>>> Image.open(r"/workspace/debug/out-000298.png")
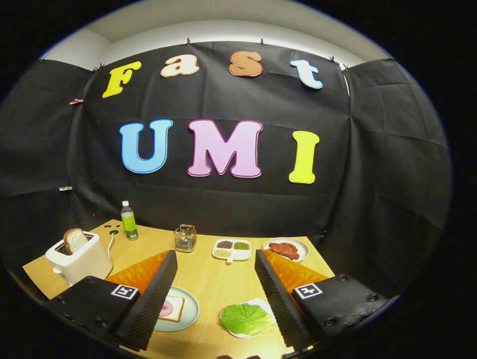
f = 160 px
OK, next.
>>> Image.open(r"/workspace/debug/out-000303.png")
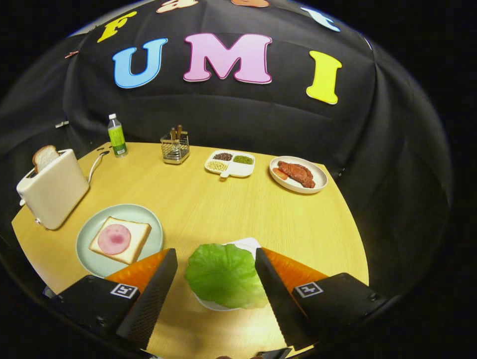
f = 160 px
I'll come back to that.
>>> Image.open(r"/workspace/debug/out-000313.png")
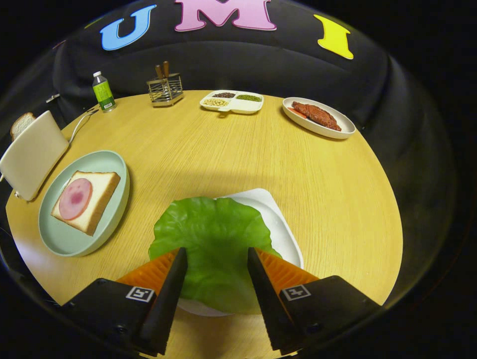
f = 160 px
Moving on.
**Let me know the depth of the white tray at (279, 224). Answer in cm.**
About 17.0 cm.

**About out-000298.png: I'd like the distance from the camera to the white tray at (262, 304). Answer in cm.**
Approximately 31.1 cm.

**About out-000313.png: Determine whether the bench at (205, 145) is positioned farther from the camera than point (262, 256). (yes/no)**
yes

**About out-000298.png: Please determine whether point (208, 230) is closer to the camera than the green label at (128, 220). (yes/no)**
no

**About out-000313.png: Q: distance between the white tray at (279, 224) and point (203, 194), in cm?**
It comes to 10.1 cm.

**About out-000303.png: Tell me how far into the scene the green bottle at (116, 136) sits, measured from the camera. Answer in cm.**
Maybe 49.9 cm.

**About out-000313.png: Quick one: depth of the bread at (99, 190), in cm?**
About 15.8 cm.

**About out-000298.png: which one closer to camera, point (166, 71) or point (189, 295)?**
It looks like point (189, 295) is nearer.

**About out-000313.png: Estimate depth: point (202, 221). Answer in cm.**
14.7 cm, roughly.

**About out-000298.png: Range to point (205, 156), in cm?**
I'd estimate 75.2 cm.

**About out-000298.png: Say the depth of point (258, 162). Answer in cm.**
77.9 cm.

